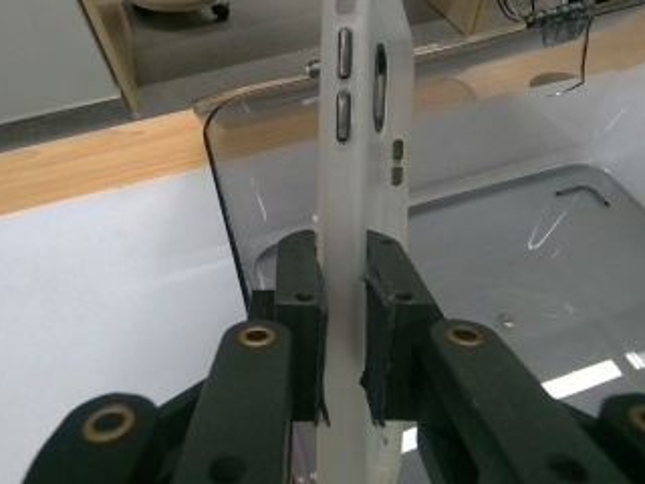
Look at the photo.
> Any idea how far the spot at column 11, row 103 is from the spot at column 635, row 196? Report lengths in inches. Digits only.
58
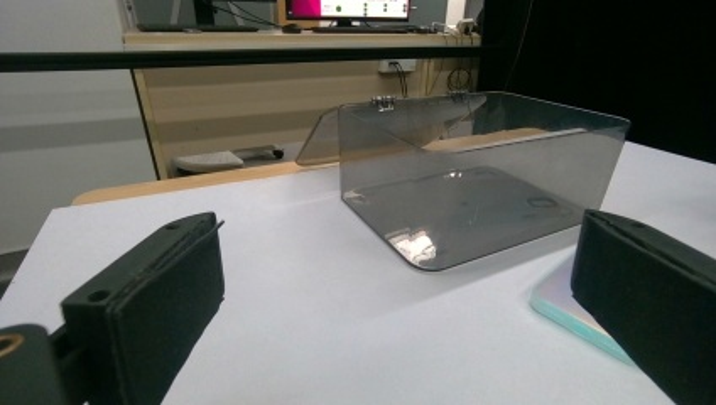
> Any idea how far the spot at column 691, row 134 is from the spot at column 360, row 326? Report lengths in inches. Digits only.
51
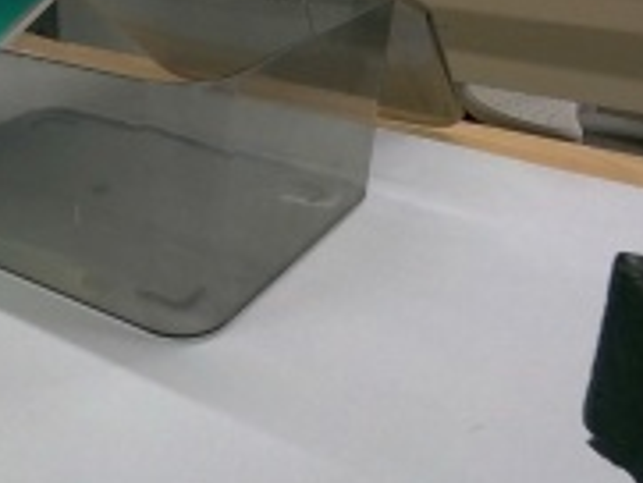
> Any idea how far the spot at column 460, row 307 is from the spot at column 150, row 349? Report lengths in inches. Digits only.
5
